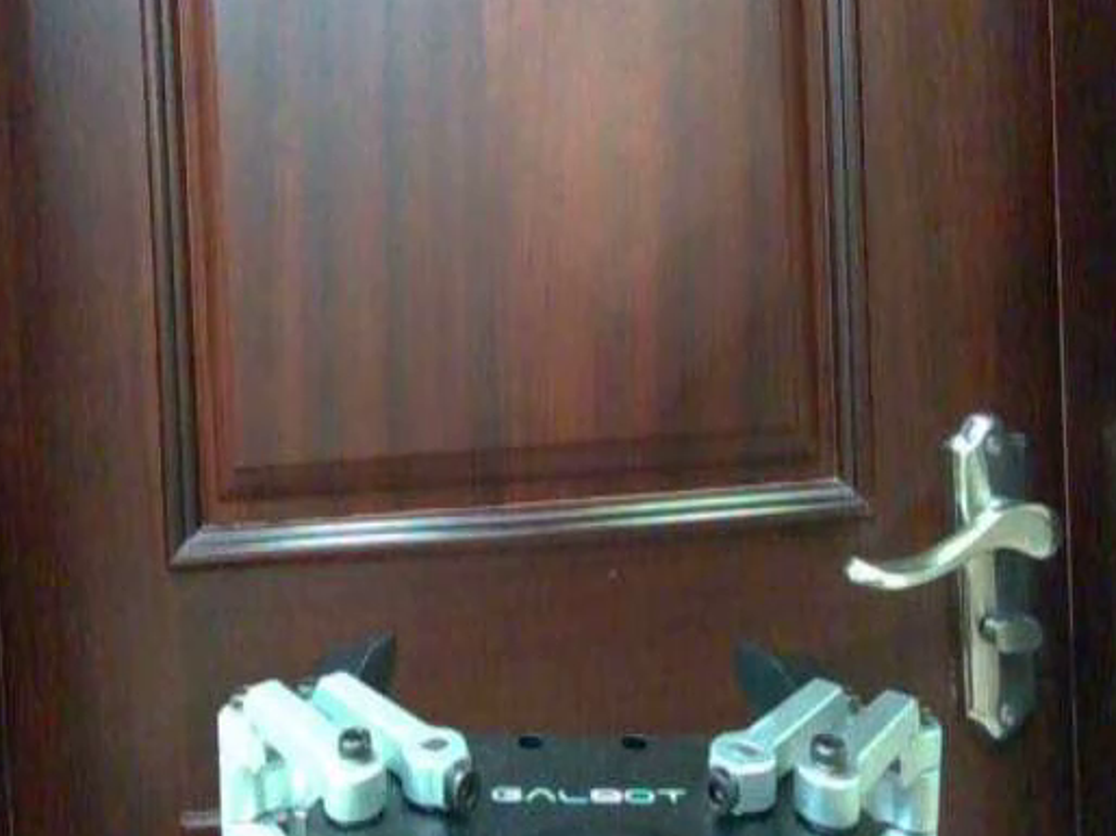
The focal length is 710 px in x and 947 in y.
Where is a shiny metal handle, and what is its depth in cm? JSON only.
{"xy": [1010, 526], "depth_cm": 38.0}
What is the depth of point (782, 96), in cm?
43.4
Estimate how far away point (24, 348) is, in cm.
44.9
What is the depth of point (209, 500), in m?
0.451
